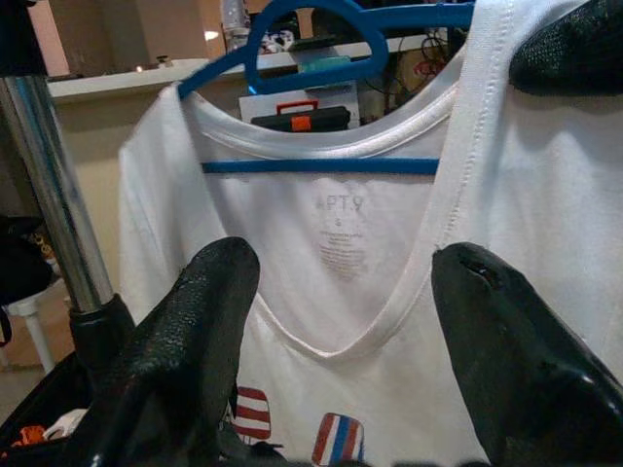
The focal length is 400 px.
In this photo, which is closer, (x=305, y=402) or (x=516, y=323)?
(x=516, y=323)

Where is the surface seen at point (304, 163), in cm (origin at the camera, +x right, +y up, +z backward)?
(-0.7, 4.3, -25.7)

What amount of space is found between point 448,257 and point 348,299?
0.184 metres

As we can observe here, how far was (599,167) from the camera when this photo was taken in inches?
6.20

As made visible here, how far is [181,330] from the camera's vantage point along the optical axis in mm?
62

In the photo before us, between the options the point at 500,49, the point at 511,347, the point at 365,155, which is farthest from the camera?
the point at 365,155

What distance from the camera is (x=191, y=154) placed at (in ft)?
0.923

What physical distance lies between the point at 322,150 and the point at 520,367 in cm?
19.9

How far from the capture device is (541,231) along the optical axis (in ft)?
0.573

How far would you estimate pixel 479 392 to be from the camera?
0.244 feet

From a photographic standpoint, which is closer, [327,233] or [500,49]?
[500,49]

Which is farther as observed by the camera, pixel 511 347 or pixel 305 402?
pixel 305 402

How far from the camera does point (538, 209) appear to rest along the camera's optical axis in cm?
17.4

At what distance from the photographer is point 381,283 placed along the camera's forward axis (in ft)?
0.827

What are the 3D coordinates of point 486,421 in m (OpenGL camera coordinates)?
(0.032, -0.036, -0.073)

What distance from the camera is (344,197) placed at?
24.7cm

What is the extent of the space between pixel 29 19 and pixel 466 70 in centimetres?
21.9

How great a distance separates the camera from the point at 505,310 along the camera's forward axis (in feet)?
0.226

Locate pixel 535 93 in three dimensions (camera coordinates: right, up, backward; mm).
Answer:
(87, 54, -154)

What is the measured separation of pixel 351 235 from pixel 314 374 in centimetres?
12.0

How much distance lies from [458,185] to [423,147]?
0.036m

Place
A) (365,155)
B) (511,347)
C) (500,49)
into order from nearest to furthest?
(511,347) → (500,49) → (365,155)

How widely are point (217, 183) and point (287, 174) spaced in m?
0.063
